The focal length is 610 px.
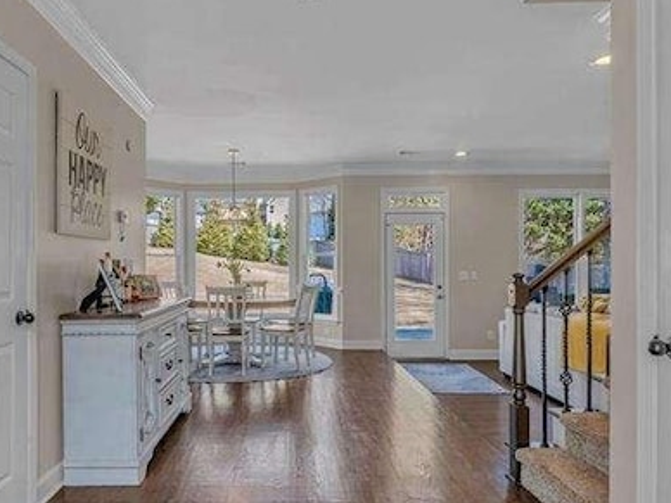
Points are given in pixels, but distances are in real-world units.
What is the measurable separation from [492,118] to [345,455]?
11.7 ft

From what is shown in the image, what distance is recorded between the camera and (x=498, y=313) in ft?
27.4

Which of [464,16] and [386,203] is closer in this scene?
[464,16]

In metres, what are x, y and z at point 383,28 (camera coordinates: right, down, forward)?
(0.26, -1.25, 3.50)

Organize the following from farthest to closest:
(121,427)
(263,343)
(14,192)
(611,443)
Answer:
(263,343) → (121,427) → (14,192) → (611,443)

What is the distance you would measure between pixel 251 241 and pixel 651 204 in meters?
7.29

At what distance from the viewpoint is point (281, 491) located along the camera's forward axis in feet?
10.1

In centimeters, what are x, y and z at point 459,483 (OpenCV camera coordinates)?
(64, 122, 326)

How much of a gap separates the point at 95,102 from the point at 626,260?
3102 mm

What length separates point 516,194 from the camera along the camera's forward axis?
845 centimetres

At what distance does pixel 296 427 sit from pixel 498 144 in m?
4.31

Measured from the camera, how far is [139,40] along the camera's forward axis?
3.56 metres

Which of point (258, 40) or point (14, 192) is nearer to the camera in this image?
point (14, 192)

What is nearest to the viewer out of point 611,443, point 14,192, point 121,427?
point 611,443

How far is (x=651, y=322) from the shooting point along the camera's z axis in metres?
1.94

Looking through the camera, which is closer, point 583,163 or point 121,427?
point 121,427

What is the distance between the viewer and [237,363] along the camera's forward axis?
22.7 ft

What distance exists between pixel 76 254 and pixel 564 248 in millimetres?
6839

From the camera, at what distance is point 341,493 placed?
3.07 m

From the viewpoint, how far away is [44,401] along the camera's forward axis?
2895 millimetres

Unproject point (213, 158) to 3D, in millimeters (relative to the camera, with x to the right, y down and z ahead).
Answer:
(-1574, -1194, 7774)

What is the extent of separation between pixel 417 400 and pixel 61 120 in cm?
364

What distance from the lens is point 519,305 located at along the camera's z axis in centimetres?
339
